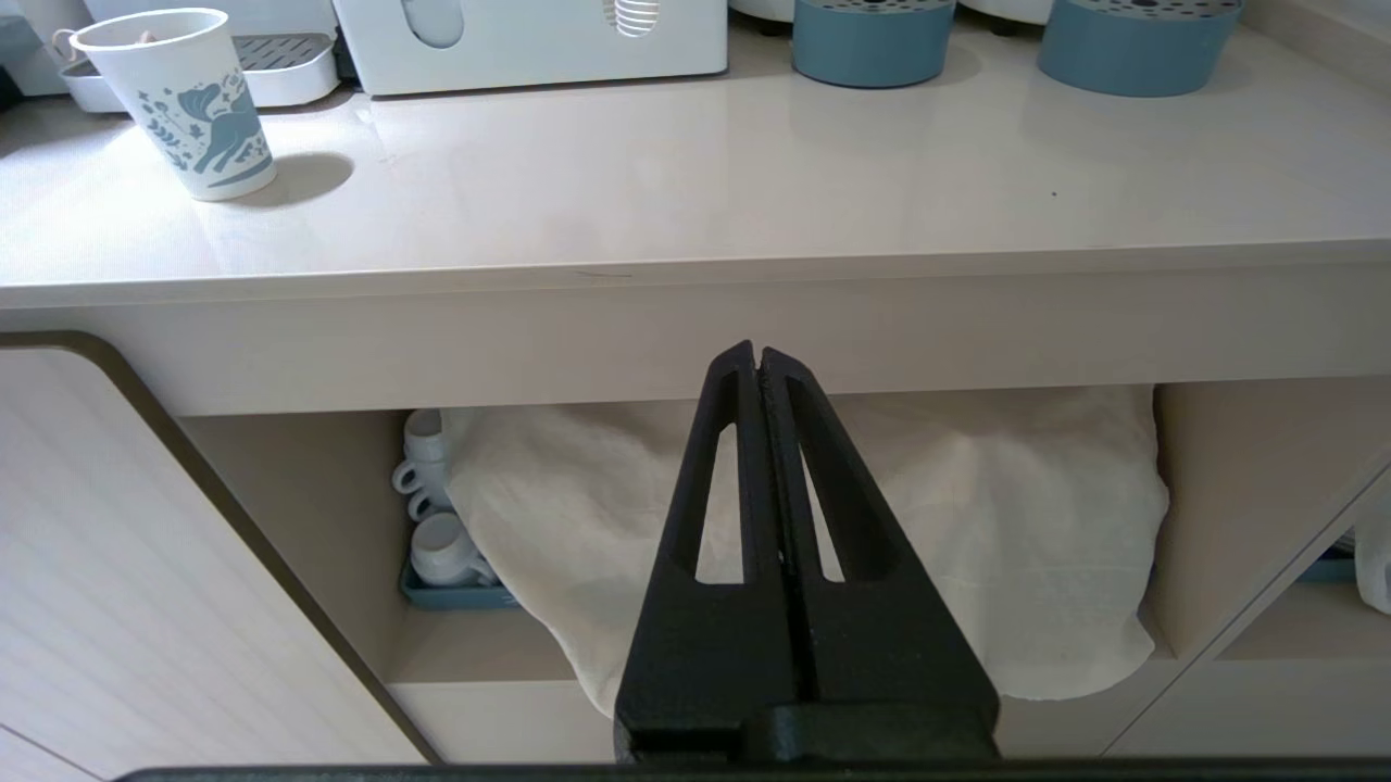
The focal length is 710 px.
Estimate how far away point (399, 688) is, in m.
0.721
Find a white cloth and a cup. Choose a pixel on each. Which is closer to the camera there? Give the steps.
White cloth: pixel (1016, 476), depth: about 64.7 cm
Cup: pixel (447, 557), depth: about 73.1 cm
Depths: 64.7 < 73.1
Closer to the camera: white cloth
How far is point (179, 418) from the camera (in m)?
0.450
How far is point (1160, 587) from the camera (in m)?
0.716
